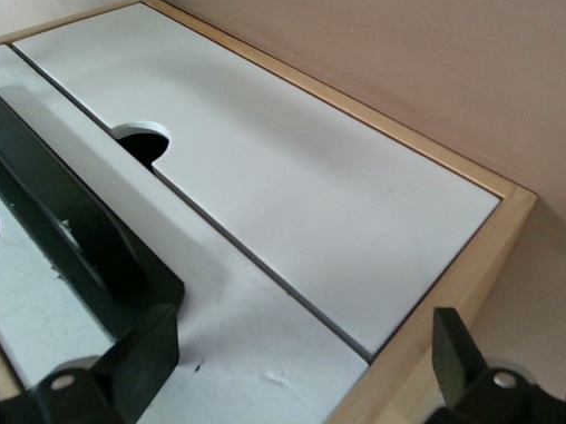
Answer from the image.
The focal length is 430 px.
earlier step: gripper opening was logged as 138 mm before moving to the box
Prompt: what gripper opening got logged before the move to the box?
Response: the gripper opening was logged as 138 mm.

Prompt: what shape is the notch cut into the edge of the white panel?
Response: it's a rounded cutout, roughly a half circle.

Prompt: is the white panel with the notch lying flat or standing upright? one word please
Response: flat

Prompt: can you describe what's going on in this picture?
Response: a pale wooden frame holds white panels, and a black handle sits on the panel at the left. two dark gripper fingers reach in from the bottom of the view. the surface around the frame is a plain pinkish beige.

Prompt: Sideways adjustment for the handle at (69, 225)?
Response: Left 84 millimetres.

